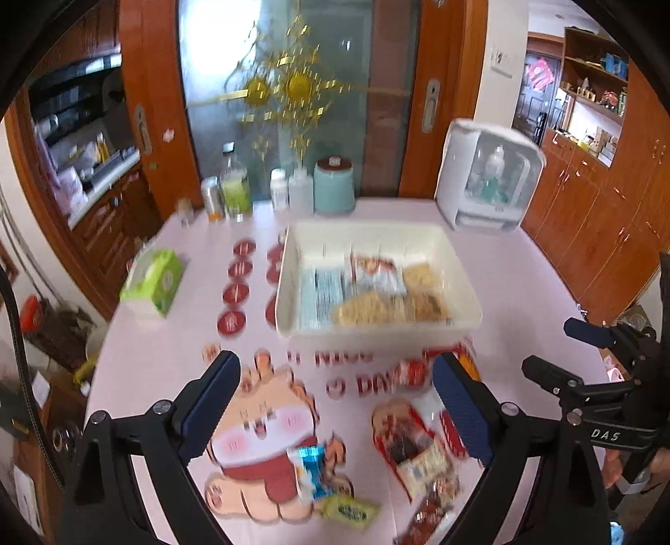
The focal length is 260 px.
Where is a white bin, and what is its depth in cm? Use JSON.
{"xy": [377, 336], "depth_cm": 35.3}
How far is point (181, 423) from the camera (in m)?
0.06
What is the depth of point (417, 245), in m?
0.53
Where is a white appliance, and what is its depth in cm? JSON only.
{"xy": [490, 180], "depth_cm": 53.3}
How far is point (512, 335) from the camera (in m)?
0.42
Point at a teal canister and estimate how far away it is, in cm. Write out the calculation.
Position in the image: (335, 189)
Edges: (313, 186), (354, 185)
Size in the image = √((354 − 313)² + (186 − 185)²) = 41 px
Real size ≈ 10.1 cm
Depth = focal length × real size ÷ size in the image = 260 × 10.1 ÷ 41 = 64.0 cm
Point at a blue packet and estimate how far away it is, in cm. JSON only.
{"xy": [312, 470], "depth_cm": 26.1}
